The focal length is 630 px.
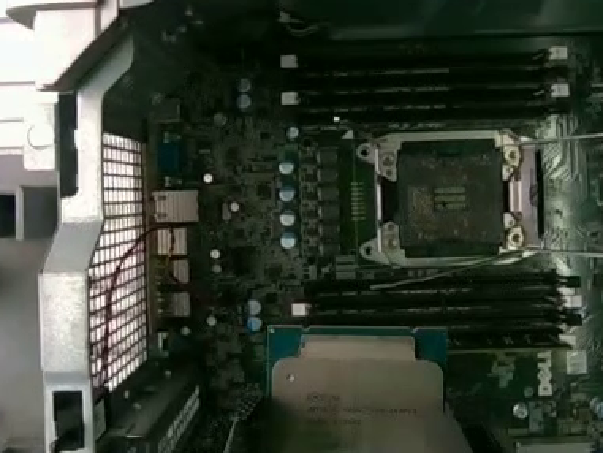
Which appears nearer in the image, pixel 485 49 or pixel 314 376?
pixel 314 376

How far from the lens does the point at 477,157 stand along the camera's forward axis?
347 mm

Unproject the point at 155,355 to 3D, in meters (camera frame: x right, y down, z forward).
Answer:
(-0.074, 0.066, 0.331)

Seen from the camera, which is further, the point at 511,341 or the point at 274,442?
the point at 511,341

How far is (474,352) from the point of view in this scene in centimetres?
35.3

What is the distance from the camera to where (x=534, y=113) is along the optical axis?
345 mm

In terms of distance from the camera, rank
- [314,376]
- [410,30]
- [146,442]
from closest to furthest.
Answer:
1. [314,376]
2. [146,442]
3. [410,30]

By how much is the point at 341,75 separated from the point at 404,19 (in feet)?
0.16

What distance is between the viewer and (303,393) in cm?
15.8

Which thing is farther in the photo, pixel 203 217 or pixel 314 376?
pixel 203 217

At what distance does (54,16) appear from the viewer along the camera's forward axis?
20.9 cm

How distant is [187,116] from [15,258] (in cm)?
13.7

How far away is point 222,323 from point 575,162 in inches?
8.62

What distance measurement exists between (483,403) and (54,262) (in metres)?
0.25

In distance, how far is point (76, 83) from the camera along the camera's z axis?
22.2 cm

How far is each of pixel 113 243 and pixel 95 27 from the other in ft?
0.33

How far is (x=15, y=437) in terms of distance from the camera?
38.6 centimetres

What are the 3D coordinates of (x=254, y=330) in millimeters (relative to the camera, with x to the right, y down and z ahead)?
(-26, 56, 352)

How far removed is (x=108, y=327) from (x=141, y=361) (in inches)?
2.83

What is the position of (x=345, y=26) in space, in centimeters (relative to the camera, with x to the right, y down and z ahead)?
(2.4, -10.8, 33.0)

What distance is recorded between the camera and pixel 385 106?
1.147 ft

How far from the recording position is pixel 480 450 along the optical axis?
124 mm

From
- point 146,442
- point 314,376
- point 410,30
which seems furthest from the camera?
point 410,30
